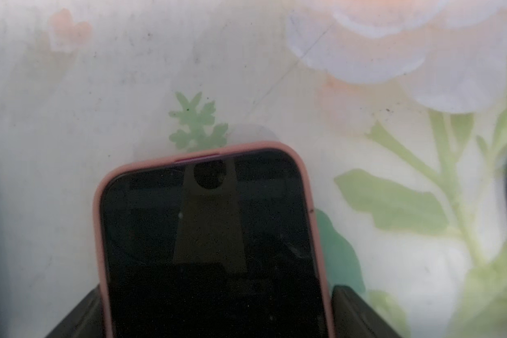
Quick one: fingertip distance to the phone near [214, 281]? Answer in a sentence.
Distance from the claw tips to the phone near [214, 281] is estimated at 0.014 metres.
